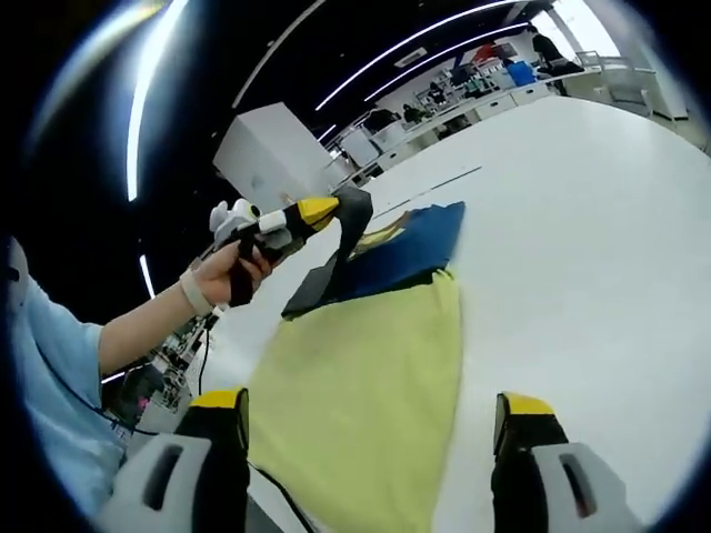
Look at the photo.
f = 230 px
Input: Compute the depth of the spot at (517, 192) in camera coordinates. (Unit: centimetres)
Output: Roughly 24 cm from the viewpoint.
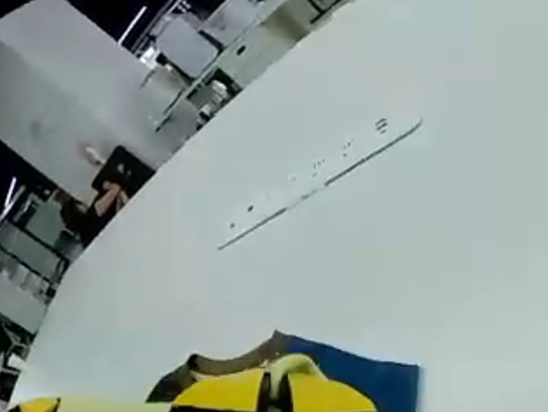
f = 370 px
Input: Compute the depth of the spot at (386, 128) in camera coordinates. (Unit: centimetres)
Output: Roughly 36 cm from the viewpoint.
